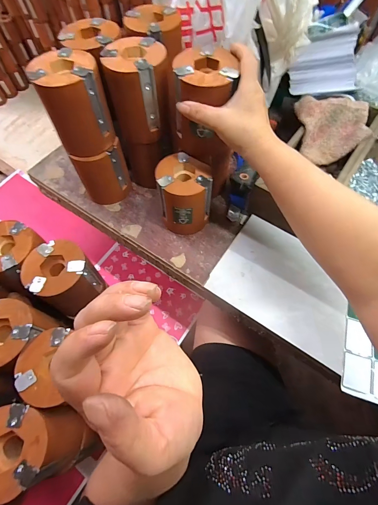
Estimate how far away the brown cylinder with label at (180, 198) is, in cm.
40.6
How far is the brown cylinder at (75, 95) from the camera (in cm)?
35.4
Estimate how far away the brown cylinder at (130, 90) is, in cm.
36.7
